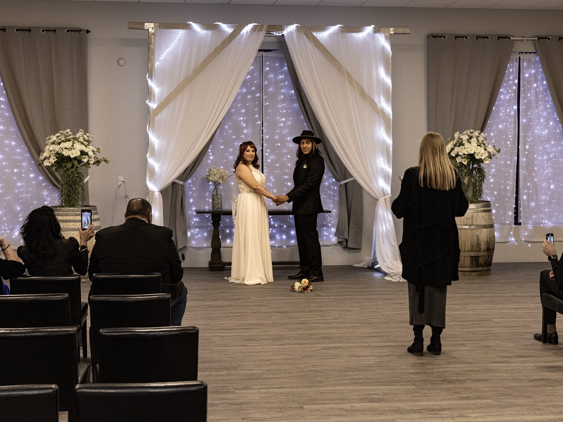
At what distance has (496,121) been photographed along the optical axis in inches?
323

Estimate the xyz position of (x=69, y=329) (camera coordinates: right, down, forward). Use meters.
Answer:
(-0.73, 0.41, 2.07)

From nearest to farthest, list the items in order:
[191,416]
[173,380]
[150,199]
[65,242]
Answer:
[191,416] < [173,380] < [65,242] < [150,199]

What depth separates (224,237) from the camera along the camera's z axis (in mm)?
7804

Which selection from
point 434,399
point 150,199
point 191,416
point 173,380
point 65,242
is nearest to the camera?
point 191,416

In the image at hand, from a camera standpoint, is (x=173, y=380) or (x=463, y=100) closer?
(x=173, y=380)

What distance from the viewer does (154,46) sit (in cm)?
694

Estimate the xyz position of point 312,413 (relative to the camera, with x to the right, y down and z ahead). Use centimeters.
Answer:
(15, 99, 291)

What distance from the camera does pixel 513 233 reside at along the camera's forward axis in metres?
8.32

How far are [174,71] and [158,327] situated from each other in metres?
5.13

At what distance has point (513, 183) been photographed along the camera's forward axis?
826 centimetres

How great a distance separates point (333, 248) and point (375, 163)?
139cm

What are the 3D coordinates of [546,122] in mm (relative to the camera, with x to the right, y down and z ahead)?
(3665, -1219, 8273)

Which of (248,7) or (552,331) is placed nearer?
(552,331)

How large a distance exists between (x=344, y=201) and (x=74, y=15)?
411 cm

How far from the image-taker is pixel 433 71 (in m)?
7.85

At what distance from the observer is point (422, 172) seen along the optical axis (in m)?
3.82

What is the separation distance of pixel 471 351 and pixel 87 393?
3111 millimetres

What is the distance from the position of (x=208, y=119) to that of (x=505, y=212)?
4301 millimetres

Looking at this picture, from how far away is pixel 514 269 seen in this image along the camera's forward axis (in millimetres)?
7683

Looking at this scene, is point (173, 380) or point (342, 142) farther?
point (342, 142)

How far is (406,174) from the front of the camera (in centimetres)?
393

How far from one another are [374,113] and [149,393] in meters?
6.09
